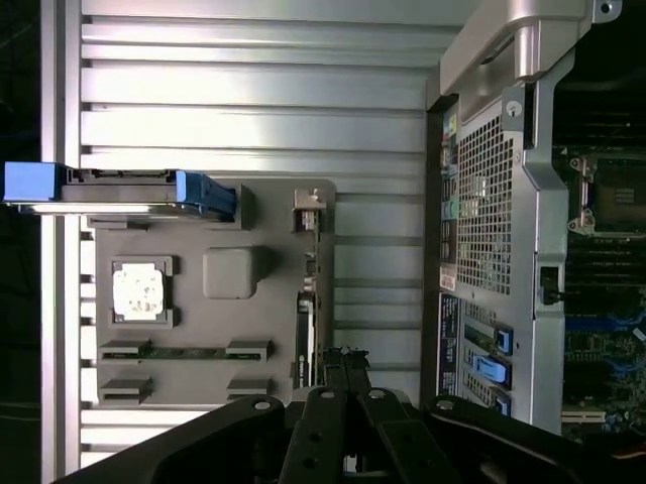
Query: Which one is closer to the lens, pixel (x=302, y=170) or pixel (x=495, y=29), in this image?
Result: pixel (x=495, y=29)
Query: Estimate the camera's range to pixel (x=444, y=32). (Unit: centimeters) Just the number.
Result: 36.5
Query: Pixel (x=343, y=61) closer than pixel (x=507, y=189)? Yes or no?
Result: no
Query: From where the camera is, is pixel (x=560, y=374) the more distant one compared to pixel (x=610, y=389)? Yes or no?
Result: no
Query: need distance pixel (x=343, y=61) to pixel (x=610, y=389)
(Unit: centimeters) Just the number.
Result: 38.8
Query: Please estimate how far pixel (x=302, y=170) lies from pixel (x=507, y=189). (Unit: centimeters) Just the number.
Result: 18.9
